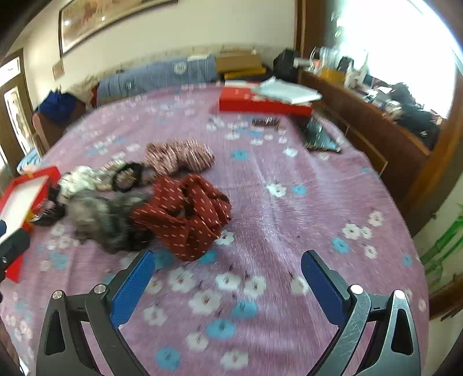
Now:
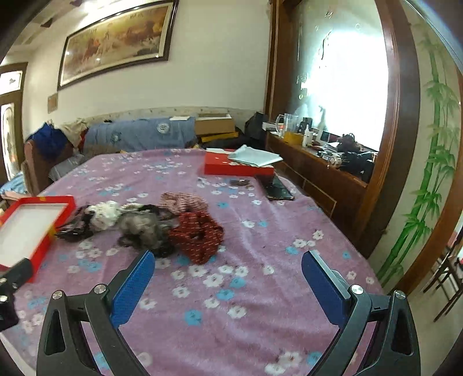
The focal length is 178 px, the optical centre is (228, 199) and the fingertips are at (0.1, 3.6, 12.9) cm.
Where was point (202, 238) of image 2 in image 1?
[191, 214]
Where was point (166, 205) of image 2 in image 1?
[151, 162]
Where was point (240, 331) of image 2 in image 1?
out of view
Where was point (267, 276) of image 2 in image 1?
[297, 297]
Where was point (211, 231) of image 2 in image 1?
[207, 203]
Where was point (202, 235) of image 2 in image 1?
[191, 210]
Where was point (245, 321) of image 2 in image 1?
[245, 374]
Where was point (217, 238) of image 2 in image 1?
[218, 216]
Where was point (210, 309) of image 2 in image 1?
[193, 353]
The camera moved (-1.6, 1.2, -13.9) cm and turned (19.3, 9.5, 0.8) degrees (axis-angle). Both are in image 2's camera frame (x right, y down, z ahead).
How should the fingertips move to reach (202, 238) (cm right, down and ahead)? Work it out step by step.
In image 1: (191, 214)
Lens distortion: small
Corrected for the turn = (191, 214) rotated by (-19.3, -9.5, -0.8) degrees = (154, 282)
Parallax in x = 154 - 202 = -48 px
Pixels from centre = 154 - 228 = -74 px
Depth = (focal length · move right - pixels from centre · move ahead) / parallax = (178 · (-1.6) - (-74) · (-13.9)) / (-48) = (-284.8 - 1028.6) / (-48) = -1313.4 / (-48) = 27.4 cm
Right of the camera = (x - centre x) · depth / focal length = (202 - 228) · 27.4 / 178 = -4.0 cm
Down from the camera = (y - centre y) · depth / focal length = (238 - 199) · 27.4 / 178 = 6.0 cm
From the fingertips = (right, down, depth) - fingertips = (-4.0, 6.0, 27.4) - (0.1, 3.6, 12.9) = (-4.1, 2.4, 14.5) cm
Would the fingertips close on that exact spot? no
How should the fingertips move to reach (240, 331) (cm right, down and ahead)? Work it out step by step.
In image 1: out of view, so can't triangulate
Depth ≈ 16.5 cm
Right of the camera ≈ 1.4 cm
Down from the camera ≈ 15.4 cm
From the fingertips = (right, down, depth) - fingertips = (1.4, 15.4, 16.5) - (0.1, 3.6, 12.9) = (1.3, 11.8, 3.6) cm
Would the fingertips close on that exact spot? no
